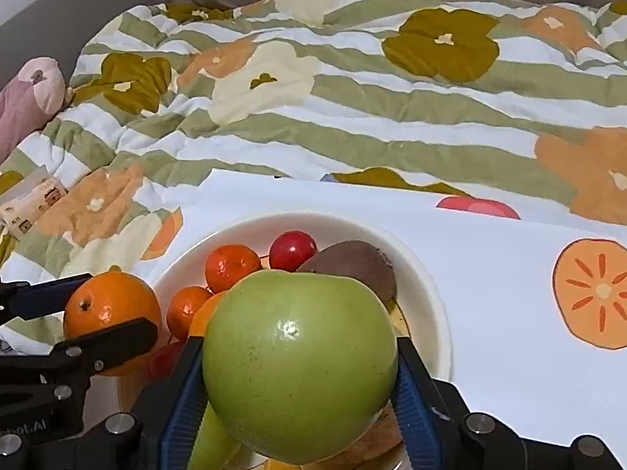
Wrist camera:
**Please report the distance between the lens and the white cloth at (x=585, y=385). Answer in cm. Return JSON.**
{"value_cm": 17.3}

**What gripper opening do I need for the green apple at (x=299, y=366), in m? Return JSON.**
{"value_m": 0.051}

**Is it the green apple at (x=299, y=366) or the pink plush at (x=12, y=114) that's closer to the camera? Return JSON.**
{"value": "green apple"}

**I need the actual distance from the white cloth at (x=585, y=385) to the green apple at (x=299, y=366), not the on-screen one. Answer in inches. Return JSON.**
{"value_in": 7.7}

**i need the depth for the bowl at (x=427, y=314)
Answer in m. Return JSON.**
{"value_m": 0.202}

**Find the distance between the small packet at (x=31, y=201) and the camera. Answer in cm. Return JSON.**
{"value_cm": 68.1}

